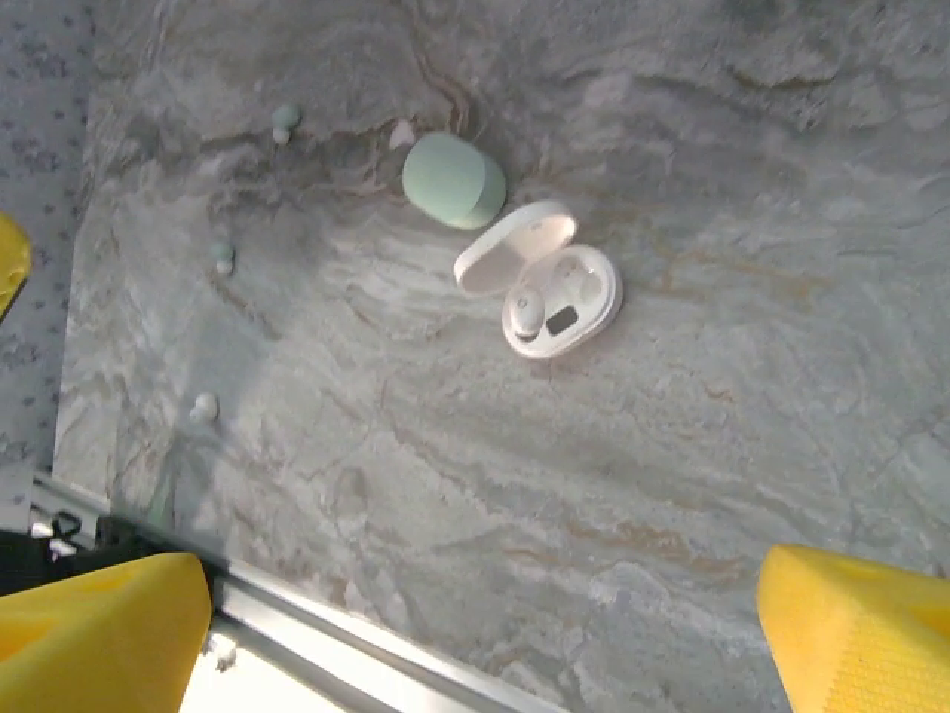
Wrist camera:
Point to the white charging case, then give the depth in inches. (Use 'missing' if it's out of view.)
[542, 290], 10.4 inches
